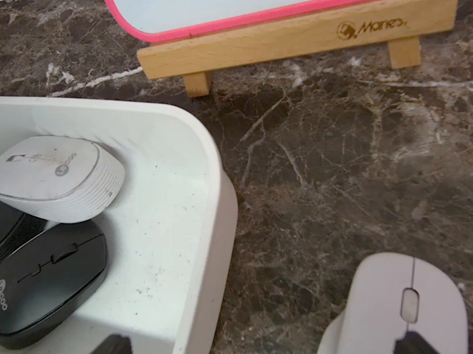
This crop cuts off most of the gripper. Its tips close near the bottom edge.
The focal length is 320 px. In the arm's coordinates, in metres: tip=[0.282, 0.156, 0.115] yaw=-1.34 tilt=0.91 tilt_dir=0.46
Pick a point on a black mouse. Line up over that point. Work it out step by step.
Black mouse: pixel (46, 279)
Going straight down, the gripper lands at: (308, 338)
Offset right in the picture ≈ -0.169 m
Offset up in the picture ≈ 0.030 m
Picture right, in the arm's axes = (cos(yaw), sin(yaw)) = (cos(-1.34), sin(-1.34)) = (0.229, -0.973)
Picture up, in the arm's axes = (-sin(yaw), cos(yaw)) = (0.973, 0.229)
Move = offset right * picture right + offset up * picture up = -0.169 * (0.229, -0.973) + 0.030 * (0.973, 0.229) = (-0.010, 0.171) m
Target = tip + move = (0.282, 0.156) + (-0.010, 0.171) = (0.272, 0.327) m
Length of the move = sqrt((-0.010)^2 + 0.171^2) = 0.171 m
Lined up before moving (within 0.02 m)? 0.171 >= 0.02, so no
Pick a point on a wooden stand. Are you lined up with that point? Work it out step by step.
Wooden stand: pixel (396, 18)
Going straight down, the gripper lands at: (308, 338)
Offset right in the picture ≈ 0.065 m
Offset up in the picture ≈ 0.150 m
Picture right, in the arm's axes = (cos(yaw), sin(yaw)) = (cos(-1.34), sin(-1.34)) = (0.229, -0.973)
Picture up, in the arm's axes = (-sin(yaw), cos(yaw)) = (0.973, 0.229)
Move = offset right * picture right + offset up * picture up = 0.065 * (0.229, -0.973) + 0.150 * (0.973, 0.229) = (0.161, -0.029) m
Target = tip + move = (0.282, 0.156) + (0.161, -0.029) = (0.443, 0.127) m
Length of the move = sqrt(0.161^2 + (-0.029)^2) = 0.164 m
Lined up (within 0.02 m)? 0.164 >= 0.02, so no
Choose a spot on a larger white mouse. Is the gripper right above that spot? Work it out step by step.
Larger white mouse: pixel (402, 297)
Going straight down, the gripper lands at: (308, 338)
Offset right in the picture ≈ 0.051 m
Offset up in the picture ≈ 0.019 m
Picture right, in the arm's axes = (cos(yaw), sin(yaw)) = (cos(-1.34), sin(-1.34)) = (0.229, -0.973)
Picture up, in the arm's axes = (-sin(yaw), cos(yaw)) = (0.973, 0.229)
Move = offset right * picture right + offset up * picture up = 0.051 * (0.229, -0.973) + 0.019 * (0.973, 0.229) = (0.030, -0.045) m
Target = tip + move = (0.282, 0.156) + (0.030, -0.045) = (0.312, 0.111) m
Length of the move = sqrt(0.030^2 + (-0.045)^2) = 0.054 m
Lined up (within 0.02 m)? 0.054 >= 0.02, so no
